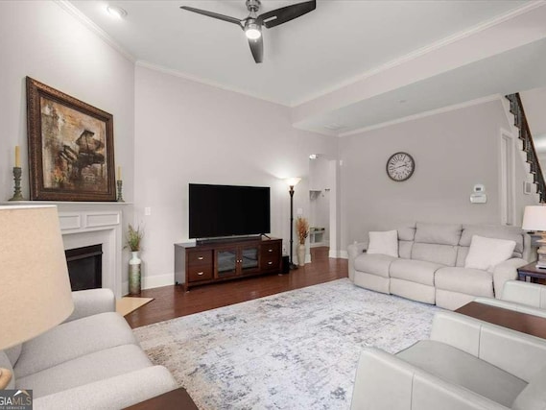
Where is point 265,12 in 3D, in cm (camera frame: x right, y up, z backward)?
(-7, 188, -286)

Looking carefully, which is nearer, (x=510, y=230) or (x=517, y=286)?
(x=517, y=286)

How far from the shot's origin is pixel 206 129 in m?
4.68

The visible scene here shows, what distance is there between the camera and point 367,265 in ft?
13.1

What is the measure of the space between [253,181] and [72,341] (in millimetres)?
3867

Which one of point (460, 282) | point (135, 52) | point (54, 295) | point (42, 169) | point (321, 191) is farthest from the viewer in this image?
point (321, 191)

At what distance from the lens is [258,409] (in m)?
1.72

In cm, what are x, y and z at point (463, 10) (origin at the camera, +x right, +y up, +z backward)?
(192, 196, -289)

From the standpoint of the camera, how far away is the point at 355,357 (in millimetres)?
2280

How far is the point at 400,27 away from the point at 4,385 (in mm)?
4000

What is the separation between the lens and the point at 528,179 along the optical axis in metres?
5.25

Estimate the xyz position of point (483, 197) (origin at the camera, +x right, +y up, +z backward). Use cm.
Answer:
(327, 12, -448)

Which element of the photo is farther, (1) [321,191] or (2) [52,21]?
(1) [321,191]

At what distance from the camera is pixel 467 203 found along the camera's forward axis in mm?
4684

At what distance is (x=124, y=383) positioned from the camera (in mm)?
980

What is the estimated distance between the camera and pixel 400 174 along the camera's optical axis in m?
5.53

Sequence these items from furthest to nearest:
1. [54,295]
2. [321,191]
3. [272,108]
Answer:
[321,191]
[272,108]
[54,295]

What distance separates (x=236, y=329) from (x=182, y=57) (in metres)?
3.48

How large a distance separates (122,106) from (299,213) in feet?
11.6

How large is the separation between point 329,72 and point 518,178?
379cm

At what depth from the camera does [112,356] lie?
1.47 meters

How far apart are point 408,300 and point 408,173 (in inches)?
104
